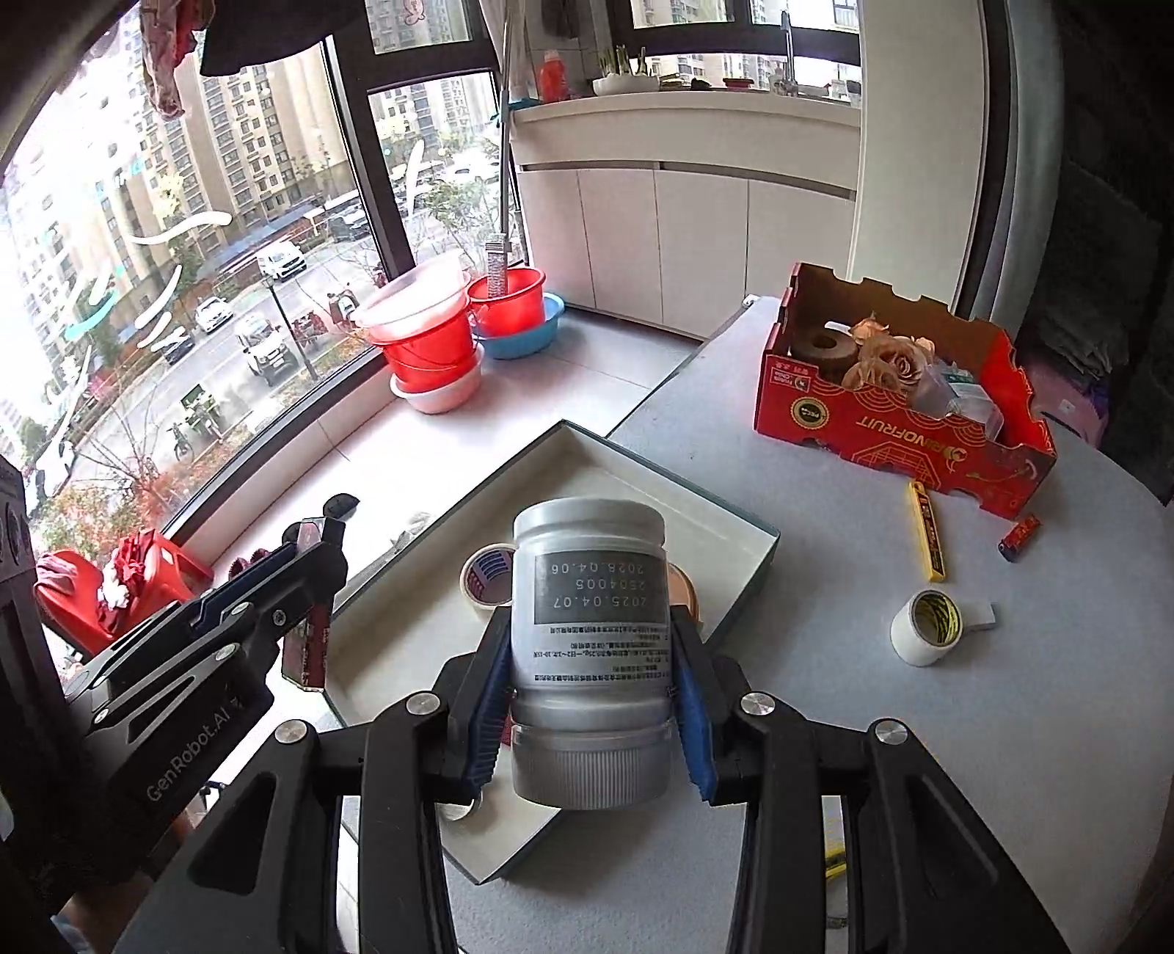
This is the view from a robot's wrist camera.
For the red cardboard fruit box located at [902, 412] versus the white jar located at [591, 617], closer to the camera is the white jar.
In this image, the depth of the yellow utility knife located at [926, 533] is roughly 29.4 cm.
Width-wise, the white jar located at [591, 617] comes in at 3.6 cm.
